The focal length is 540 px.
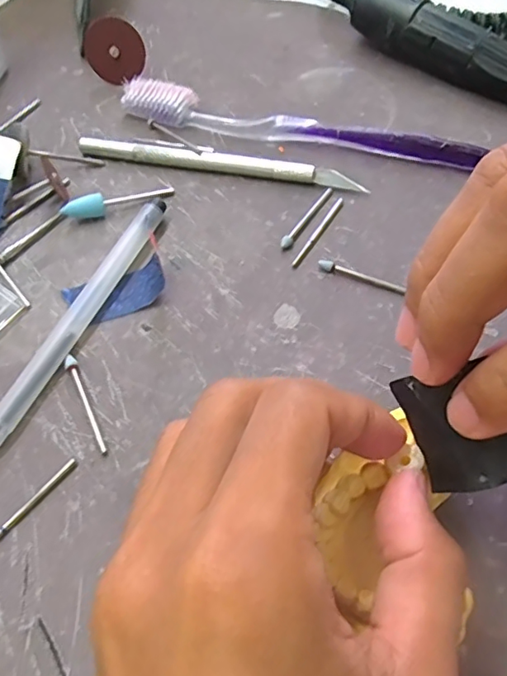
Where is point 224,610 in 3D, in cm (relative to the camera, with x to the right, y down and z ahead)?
(-0.5, 4.5, 9.0)

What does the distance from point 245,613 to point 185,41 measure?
318 millimetres

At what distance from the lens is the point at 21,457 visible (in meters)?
0.185

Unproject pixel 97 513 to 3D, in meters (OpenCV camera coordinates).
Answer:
(-0.051, 0.057, 0.174)

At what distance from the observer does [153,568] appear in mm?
104

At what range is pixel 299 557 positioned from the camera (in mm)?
99

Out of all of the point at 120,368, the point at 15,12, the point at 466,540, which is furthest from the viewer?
the point at 15,12

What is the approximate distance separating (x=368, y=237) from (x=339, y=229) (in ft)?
0.043

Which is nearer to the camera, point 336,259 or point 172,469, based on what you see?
point 172,469

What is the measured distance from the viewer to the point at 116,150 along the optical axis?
0.261m

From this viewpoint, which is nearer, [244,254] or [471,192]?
[471,192]

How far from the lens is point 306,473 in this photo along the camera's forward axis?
0.111 metres

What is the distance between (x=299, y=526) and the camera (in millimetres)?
102

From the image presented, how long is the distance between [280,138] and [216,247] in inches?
2.90

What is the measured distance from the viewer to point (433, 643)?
11.7cm

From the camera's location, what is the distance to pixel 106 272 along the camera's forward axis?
22.0 cm

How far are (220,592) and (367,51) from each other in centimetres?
30.3

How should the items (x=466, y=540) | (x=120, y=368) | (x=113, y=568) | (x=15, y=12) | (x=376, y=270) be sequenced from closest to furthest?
(x=113, y=568) < (x=466, y=540) < (x=120, y=368) < (x=376, y=270) < (x=15, y=12)

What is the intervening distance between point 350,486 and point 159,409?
7.6 centimetres

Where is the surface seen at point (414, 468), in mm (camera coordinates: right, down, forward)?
(44, 36, 148)

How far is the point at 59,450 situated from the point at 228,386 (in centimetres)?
8.1

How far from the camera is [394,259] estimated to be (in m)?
0.228

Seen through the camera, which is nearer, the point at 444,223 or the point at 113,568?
the point at 113,568
